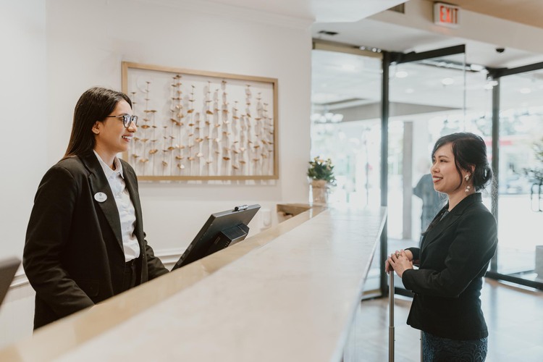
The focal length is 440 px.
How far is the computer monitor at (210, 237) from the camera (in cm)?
168.6
